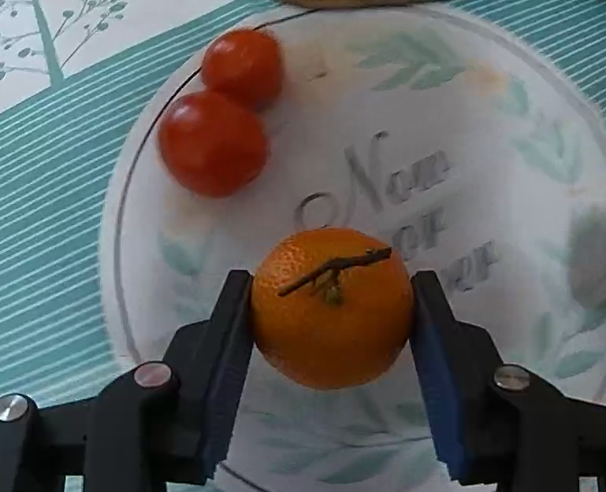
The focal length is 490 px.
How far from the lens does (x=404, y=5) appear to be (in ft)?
0.597

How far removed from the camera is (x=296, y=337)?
10.3 centimetres

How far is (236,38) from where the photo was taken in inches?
5.98

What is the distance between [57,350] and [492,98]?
186 mm

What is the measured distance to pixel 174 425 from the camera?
0.077m

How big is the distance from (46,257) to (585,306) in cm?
19.5

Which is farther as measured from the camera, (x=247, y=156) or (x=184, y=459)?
(x=247, y=156)

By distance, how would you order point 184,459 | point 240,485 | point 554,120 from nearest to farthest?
point 184,459, point 240,485, point 554,120

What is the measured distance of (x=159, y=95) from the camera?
0.172 metres

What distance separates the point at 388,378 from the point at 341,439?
0.025 m

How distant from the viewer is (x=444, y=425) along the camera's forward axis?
0.275 ft

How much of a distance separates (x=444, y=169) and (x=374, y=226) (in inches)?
1.31

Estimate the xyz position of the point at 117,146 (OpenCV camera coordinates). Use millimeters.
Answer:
(-69, -35, 167)

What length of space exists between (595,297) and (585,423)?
102mm

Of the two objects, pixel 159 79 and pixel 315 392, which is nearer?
pixel 315 392

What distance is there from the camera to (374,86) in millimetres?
173

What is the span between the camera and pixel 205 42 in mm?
178

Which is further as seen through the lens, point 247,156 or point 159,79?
point 159,79

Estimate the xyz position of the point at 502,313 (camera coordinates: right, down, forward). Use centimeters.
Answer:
(6.7, 2.5, 15.4)

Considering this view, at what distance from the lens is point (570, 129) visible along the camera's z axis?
17.0 cm

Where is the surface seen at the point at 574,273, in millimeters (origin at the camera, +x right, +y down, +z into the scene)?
(98, 13, 157)

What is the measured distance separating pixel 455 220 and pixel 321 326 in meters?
0.081

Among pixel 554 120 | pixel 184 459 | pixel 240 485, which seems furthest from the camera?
pixel 554 120
